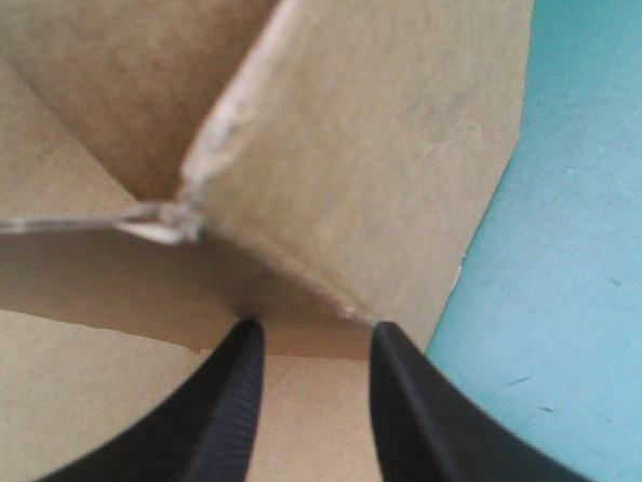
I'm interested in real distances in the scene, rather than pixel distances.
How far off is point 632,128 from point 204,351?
20.8 cm

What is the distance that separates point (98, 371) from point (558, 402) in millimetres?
195

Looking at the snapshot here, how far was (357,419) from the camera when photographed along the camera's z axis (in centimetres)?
21.8

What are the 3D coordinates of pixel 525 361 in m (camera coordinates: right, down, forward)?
(0.079, 0.047, 0.213)

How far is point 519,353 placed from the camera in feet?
0.70

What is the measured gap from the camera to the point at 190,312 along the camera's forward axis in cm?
13.2

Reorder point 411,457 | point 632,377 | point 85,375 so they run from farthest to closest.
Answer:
point 85,375 → point 632,377 → point 411,457

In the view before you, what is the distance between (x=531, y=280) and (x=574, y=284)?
0.02m

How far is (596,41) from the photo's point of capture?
24.4 centimetres

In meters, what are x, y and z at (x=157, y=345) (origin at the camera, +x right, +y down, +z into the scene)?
(-0.074, 0.047, 0.244)

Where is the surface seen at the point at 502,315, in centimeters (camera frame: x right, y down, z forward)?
(7.3, 3.0, 21.9)

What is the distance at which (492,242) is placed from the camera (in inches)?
8.98

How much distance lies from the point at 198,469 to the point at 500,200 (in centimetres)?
19.5

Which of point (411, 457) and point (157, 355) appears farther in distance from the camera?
point (157, 355)

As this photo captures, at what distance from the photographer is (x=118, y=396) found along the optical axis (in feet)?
0.79

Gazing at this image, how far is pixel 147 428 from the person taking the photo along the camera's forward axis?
0.08m

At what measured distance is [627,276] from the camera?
214 mm

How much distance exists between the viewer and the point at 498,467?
7.0 cm

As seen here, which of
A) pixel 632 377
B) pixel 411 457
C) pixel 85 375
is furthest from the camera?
pixel 85 375

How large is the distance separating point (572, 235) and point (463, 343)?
0.207ft

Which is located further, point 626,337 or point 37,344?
point 37,344

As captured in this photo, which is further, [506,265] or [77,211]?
[77,211]
